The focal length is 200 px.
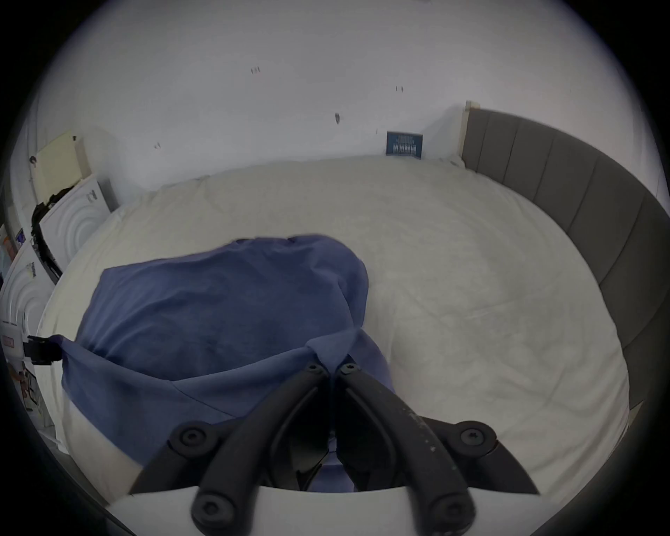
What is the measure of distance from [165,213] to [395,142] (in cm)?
97.8

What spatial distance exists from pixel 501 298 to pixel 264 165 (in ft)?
3.016

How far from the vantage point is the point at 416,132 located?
2.425 ft

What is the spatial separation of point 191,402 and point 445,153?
118.9cm

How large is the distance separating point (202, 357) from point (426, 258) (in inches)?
12.47

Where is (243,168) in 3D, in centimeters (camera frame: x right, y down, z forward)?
(-42.3, -46.1, 78.3)

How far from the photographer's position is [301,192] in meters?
0.472

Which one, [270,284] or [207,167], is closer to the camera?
[270,284]

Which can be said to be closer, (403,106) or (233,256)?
(233,256)

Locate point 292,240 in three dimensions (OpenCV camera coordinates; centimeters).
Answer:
(-5.9, -3.8, 26.8)

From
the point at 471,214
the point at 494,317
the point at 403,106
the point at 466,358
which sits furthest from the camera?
the point at 403,106

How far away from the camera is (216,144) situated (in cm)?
72.8

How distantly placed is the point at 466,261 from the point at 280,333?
0.281 metres

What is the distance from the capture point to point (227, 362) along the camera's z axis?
6.55 inches

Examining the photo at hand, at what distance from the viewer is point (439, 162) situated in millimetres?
729

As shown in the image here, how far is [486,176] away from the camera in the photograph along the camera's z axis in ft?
1.821

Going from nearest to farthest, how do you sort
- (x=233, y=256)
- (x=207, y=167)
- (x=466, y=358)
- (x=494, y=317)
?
(x=466, y=358) → (x=494, y=317) → (x=233, y=256) → (x=207, y=167)

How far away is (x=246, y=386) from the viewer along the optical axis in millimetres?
143

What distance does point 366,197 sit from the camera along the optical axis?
0.427 meters

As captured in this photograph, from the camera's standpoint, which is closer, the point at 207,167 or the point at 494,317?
the point at 494,317

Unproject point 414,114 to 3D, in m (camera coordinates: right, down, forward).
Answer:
(0.360, -0.697, 0.678)

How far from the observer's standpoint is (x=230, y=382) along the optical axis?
0.141 m

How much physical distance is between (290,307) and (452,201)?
444 millimetres
